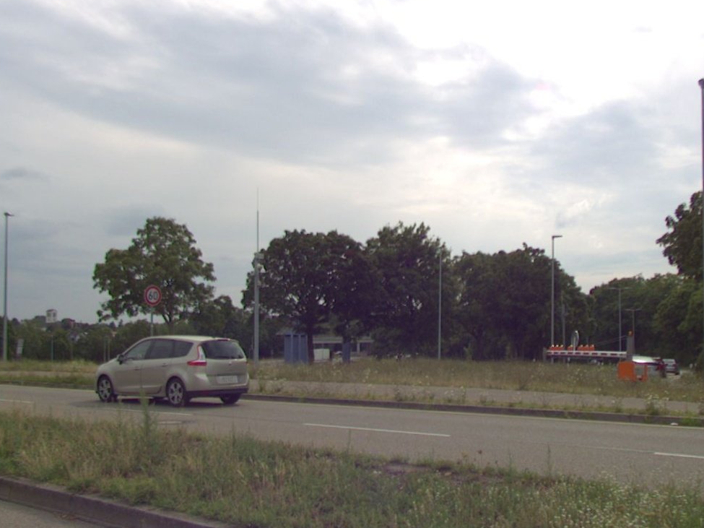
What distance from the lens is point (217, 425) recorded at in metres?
11.3

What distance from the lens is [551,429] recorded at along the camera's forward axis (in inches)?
430

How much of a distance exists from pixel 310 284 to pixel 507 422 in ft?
140

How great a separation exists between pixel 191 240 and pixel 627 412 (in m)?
44.4

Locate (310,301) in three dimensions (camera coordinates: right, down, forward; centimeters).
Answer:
(-306, 279, 5388)

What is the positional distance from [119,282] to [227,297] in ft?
27.2

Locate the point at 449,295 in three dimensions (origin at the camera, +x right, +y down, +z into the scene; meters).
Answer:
(8.27, 2.63, 60.88)

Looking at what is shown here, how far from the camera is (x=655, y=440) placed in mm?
9760

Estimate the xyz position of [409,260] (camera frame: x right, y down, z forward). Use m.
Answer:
(5.00, -0.27, 62.27)

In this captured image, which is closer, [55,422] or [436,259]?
[55,422]

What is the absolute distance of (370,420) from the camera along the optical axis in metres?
12.5

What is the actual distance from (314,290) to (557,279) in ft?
56.8

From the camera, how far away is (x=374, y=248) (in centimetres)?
6240

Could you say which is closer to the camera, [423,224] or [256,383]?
[256,383]

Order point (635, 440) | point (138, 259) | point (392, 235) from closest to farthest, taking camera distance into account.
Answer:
point (635, 440)
point (138, 259)
point (392, 235)

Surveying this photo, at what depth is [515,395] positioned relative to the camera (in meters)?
16.9

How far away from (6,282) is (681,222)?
35794 millimetres

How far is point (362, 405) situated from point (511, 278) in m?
35.3

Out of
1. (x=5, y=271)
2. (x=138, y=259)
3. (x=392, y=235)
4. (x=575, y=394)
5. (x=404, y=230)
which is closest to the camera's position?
(x=575, y=394)

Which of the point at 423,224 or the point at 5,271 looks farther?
the point at 423,224

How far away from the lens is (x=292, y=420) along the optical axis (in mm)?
12382

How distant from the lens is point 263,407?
1526 centimetres

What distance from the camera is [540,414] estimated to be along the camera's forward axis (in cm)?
1380
